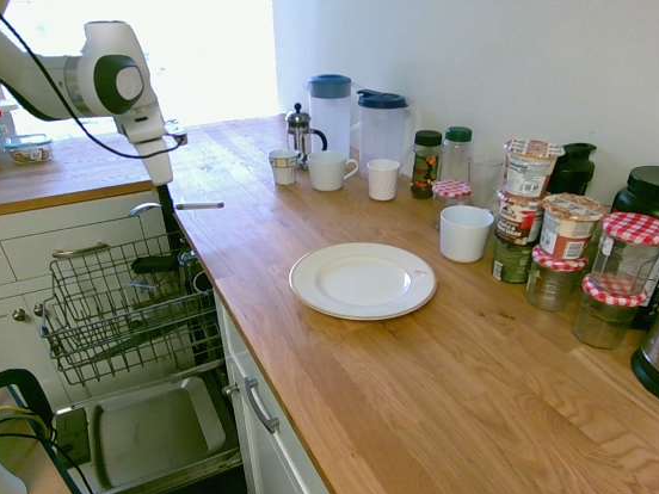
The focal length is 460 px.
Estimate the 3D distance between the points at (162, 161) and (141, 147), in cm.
4.0
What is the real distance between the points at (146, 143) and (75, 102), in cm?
12.1
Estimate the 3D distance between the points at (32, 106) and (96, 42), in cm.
14.3
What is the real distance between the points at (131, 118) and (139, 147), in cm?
5.5
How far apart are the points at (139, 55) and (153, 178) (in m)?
0.20
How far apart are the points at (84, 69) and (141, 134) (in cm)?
12.7
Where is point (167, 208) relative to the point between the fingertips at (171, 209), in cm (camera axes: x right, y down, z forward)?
-0.2, 0.0, -1.6
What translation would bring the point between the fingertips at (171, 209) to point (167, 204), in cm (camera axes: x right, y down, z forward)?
0.0, -0.6, -2.1
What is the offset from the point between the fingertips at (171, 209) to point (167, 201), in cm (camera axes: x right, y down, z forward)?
0.2, -1.3, -2.7
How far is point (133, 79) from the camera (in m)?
0.74
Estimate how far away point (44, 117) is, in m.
0.75
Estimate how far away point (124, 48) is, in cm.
74.8
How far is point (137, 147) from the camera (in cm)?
79.8
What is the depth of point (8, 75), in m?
0.67
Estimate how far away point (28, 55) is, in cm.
70.1
